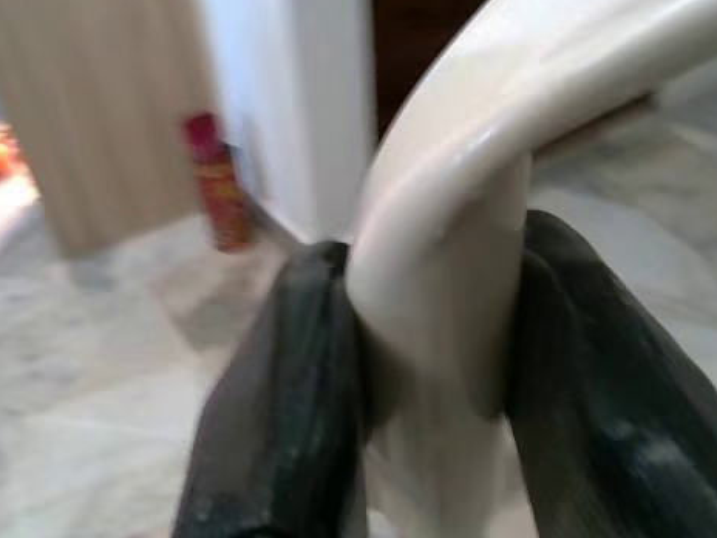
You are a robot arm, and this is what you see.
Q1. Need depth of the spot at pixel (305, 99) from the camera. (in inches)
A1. around 40.4 in

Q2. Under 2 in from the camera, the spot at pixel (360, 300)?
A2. no

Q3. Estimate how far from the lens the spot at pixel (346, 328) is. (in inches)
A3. around 2.7 in

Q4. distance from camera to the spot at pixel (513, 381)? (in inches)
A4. around 3.1 in

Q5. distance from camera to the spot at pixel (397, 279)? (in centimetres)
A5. around 6.6 cm

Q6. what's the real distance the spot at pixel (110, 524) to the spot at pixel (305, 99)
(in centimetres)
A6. around 71.5 cm

